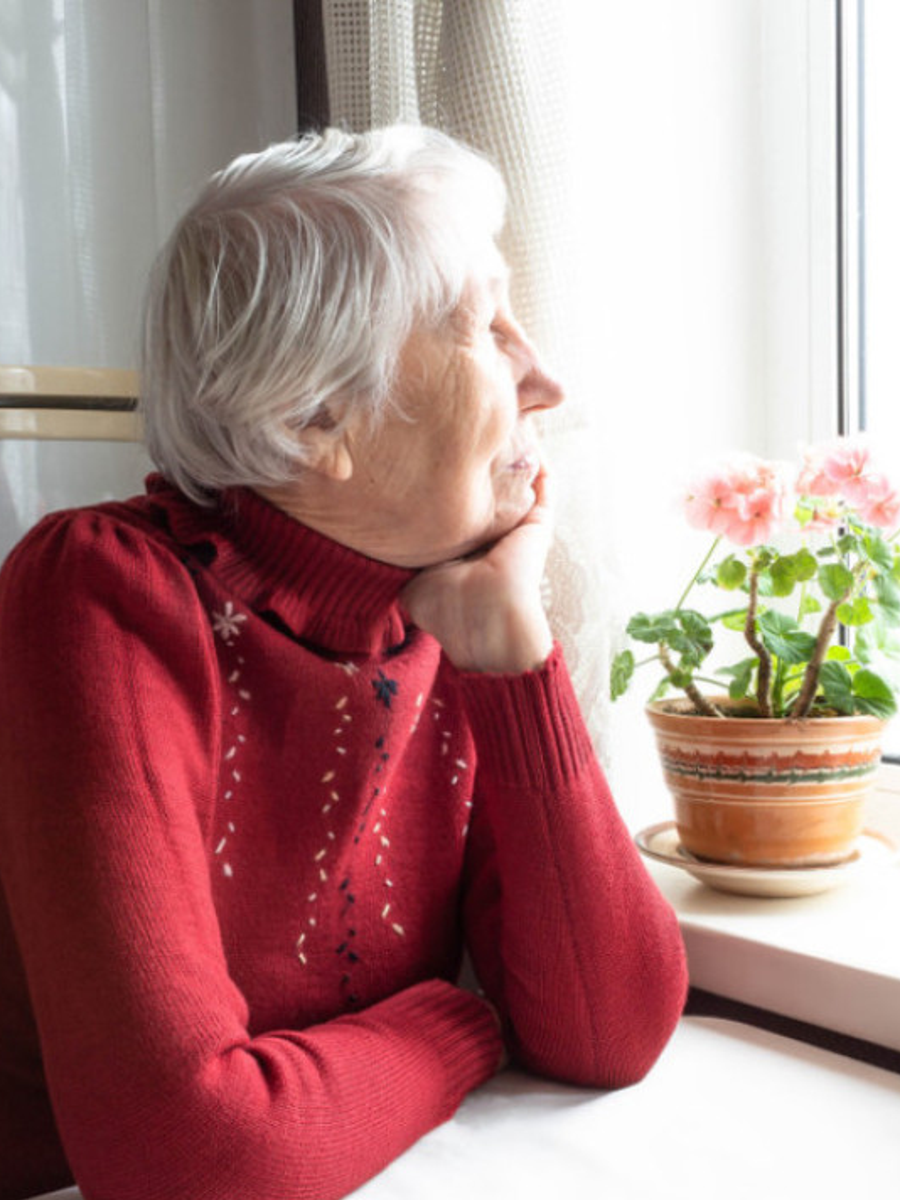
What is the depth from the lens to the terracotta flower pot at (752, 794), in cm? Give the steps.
Edges: (648, 722), (886, 722)
True span across the line of sight ≈ 21.2 cm
Span in the image = 886 − 648 = 238 px
Focal length ≈ 1430 px
Depth = focal length × true span ÷ span in the image = 1430 × 21.2 ÷ 238 = 127.4 cm
